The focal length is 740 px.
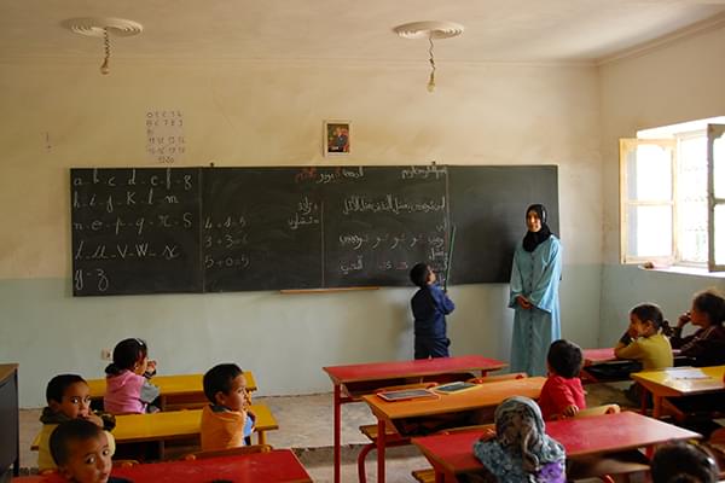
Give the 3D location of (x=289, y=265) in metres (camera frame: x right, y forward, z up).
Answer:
(-0.58, 5.88, -0.19)

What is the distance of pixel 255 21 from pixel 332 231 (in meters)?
1.83

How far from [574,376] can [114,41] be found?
3905 millimetres

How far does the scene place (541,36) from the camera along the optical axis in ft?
17.6

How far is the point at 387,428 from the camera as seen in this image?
12.0 ft

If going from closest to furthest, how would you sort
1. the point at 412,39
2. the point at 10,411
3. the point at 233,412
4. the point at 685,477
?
the point at 685,477 → the point at 233,412 → the point at 10,411 → the point at 412,39

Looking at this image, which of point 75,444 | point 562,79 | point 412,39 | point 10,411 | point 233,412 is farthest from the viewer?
point 562,79

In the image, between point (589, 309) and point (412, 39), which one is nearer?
point (412, 39)

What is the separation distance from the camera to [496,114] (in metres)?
6.21

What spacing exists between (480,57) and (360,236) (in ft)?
5.72

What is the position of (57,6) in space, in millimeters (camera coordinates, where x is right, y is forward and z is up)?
(-1787, 4340, 1376)

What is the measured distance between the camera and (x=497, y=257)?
6.19 metres

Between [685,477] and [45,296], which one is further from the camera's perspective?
[45,296]

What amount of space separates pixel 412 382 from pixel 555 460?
5.98 ft

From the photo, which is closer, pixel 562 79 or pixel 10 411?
pixel 10 411

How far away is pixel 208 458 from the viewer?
2.50m

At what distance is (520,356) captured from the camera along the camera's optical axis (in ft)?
19.5

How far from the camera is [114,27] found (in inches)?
186

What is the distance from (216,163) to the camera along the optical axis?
579cm

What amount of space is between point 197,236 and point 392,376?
8.02 feet

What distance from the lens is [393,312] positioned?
6.08 m

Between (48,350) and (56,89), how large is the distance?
6.47 feet

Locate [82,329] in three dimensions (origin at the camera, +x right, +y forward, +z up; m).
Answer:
(-2.14, 5.66, -0.67)
